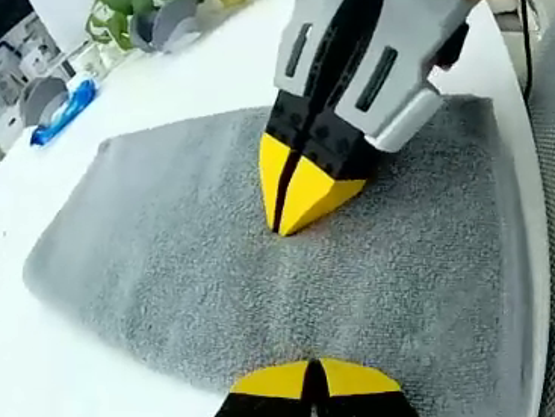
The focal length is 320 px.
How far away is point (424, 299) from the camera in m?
0.116

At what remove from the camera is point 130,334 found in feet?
0.523

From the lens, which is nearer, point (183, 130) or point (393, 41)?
point (393, 41)

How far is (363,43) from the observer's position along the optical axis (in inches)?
4.79

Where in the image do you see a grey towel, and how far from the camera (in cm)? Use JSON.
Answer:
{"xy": [204, 265], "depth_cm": 16.7}

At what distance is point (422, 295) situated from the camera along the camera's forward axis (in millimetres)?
117

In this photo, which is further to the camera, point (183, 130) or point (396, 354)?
point (183, 130)

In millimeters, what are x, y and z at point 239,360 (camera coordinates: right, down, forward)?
(-19, 67, 131)

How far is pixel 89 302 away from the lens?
0.187m

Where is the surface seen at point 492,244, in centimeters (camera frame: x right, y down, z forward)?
(9.3, 1.5, 11.6)

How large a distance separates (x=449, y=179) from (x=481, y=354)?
0.087m

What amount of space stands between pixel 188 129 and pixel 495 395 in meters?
0.265

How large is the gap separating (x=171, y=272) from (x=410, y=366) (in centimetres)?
13.3

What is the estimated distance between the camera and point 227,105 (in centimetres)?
28.7

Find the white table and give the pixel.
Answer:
(50,407)

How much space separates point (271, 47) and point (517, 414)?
0.392m

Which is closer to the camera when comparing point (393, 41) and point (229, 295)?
point (393, 41)

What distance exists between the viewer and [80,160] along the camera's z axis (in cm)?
35.8

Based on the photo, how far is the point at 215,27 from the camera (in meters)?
0.496
